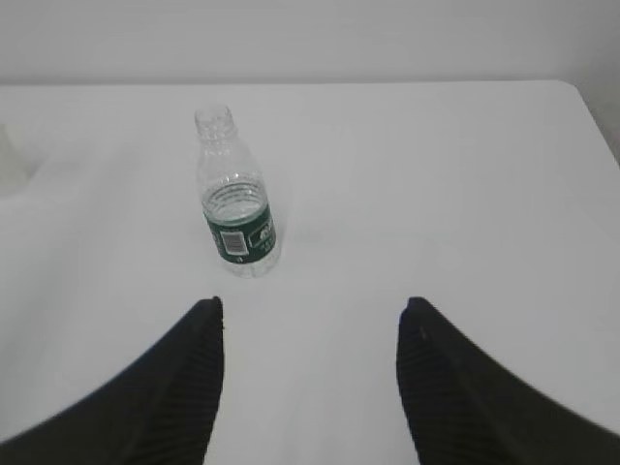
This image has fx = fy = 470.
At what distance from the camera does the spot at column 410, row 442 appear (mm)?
Maybe 343 mm.
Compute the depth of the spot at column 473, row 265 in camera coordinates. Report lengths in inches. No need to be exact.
It's roughly 18 in from the lens.
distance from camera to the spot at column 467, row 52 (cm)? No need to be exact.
Approximately 67 cm.
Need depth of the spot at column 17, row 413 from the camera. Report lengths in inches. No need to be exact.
It's about 15 in away.
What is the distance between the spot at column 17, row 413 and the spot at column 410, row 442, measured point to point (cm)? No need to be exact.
Approximately 31 cm.
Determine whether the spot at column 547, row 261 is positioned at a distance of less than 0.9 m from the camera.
yes
